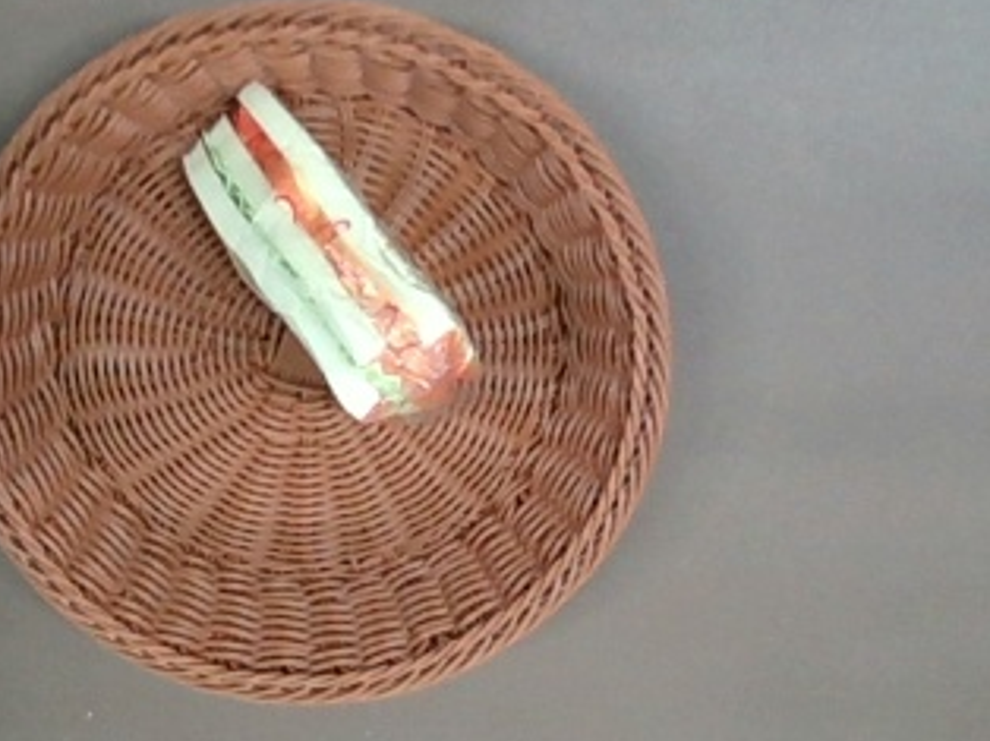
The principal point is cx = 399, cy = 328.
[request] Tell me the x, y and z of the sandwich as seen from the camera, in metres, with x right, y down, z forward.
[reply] (-0.025, -0.029, 0.442)
